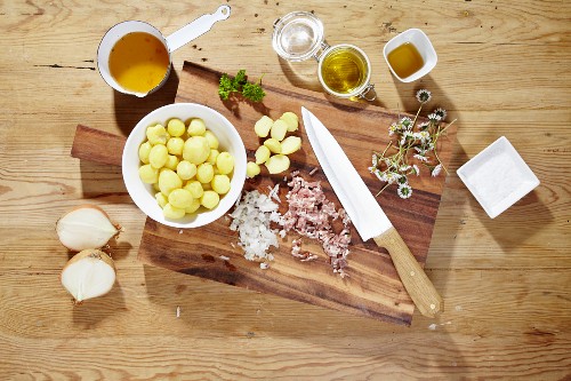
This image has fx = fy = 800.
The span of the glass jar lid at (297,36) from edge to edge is three inches.
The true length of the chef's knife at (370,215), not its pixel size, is twelve inches.
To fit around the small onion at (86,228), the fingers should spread two inches.
